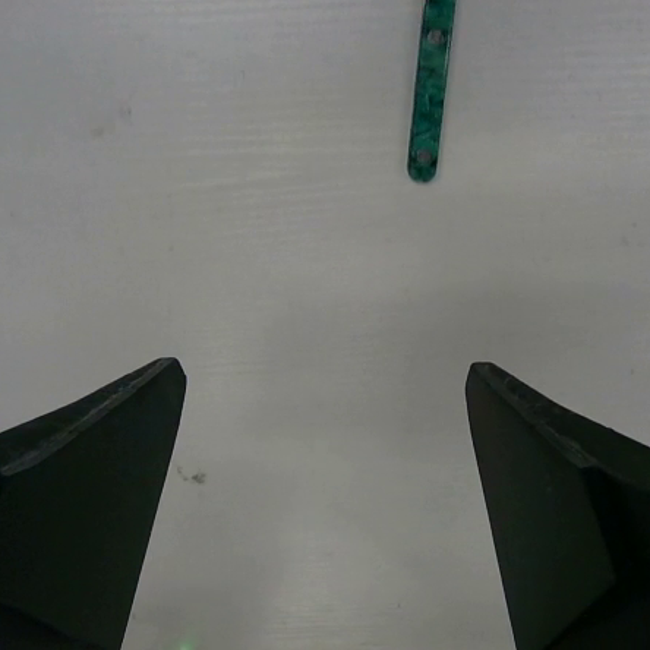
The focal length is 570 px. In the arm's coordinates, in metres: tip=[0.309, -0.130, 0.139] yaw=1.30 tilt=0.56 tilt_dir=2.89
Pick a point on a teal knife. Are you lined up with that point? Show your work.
Teal knife: pixel (434, 66)
Where the gripper would land: (336, 259)
Offset right in the picture ≈ 0.039 m
Offset up in the picture ≈ 0.083 m
Picture right, in the arm's axes = (cos(yaw), sin(yaw)) = (cos(1.30), sin(1.30)) = (0.267, 0.964)
Picture up, in the arm's axes = (-sin(yaw), cos(yaw)) = (-0.964, 0.267)
Move = offset right × picture right + offset up × picture up = 0.039 × (0.267, 0.964) + 0.083 × (-0.964, 0.267) = (-0.070, 0.060) m
Goal = tip + move = (0.309, -0.130) + (-0.070, 0.060) = (0.239, -0.070) m
Length of the move = √((-0.070)² + 0.060²) = 0.092 m
Lined up (within 0.02 m)? 0.092 ≥ 0.02, so no
